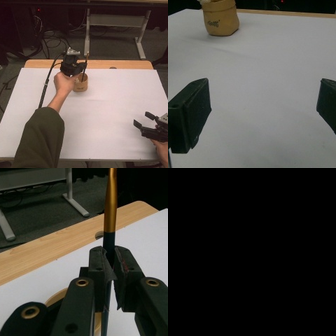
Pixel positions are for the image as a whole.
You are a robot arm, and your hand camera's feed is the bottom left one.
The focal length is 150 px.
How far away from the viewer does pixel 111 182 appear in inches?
3.56

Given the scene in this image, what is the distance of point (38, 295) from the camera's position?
0.269m

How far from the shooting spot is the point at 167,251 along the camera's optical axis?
1.138 feet

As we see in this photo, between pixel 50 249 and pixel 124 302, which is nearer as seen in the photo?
pixel 124 302

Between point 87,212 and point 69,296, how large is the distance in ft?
5.144

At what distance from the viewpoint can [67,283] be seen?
0.932ft

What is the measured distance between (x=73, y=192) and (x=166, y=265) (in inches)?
69.90

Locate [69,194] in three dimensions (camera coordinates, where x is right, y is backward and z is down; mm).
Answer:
(-155, -1681, -627)

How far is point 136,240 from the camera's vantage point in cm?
36.8

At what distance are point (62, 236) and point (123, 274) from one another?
332 millimetres

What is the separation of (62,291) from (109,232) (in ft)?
0.389

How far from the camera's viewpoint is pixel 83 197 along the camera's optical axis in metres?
1.830

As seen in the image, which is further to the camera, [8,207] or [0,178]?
[8,207]

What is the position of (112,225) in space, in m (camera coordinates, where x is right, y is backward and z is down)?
(0.018, -0.097, -0.017)

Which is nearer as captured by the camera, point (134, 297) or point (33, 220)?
point (134, 297)

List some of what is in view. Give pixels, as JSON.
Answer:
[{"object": "upright pen", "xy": [110, 206]}]

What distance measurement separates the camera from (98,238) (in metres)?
0.393

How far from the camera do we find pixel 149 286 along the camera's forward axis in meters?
0.068
